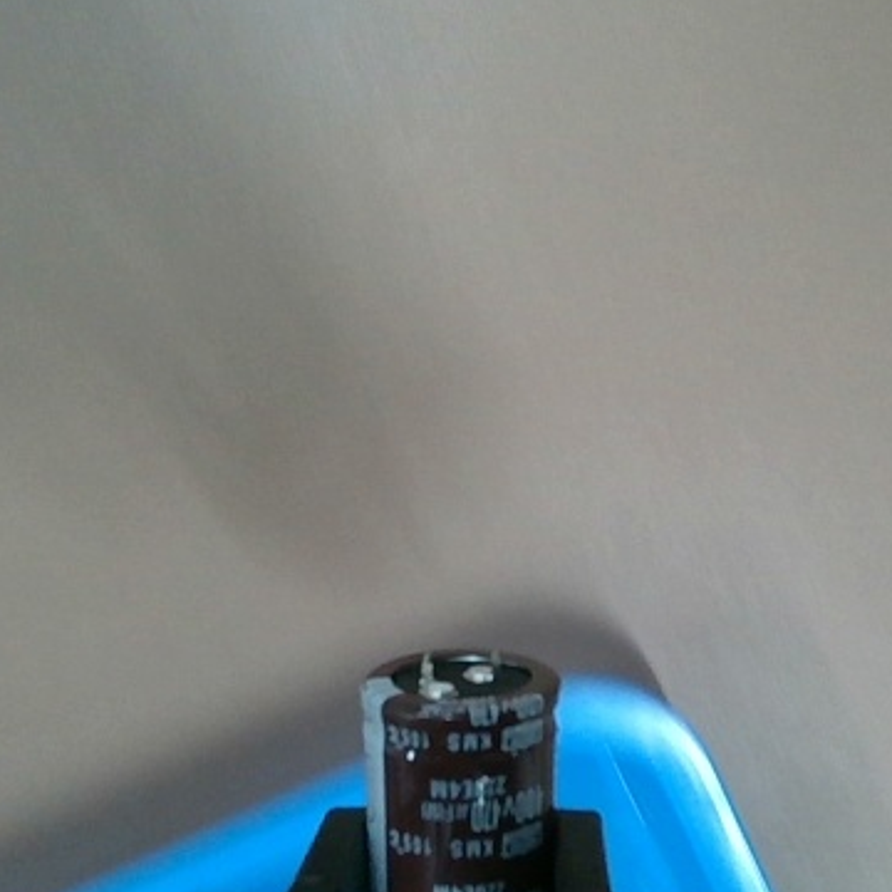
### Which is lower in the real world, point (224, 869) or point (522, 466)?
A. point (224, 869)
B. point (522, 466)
B

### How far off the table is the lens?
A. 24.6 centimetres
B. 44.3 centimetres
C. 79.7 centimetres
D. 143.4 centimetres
A

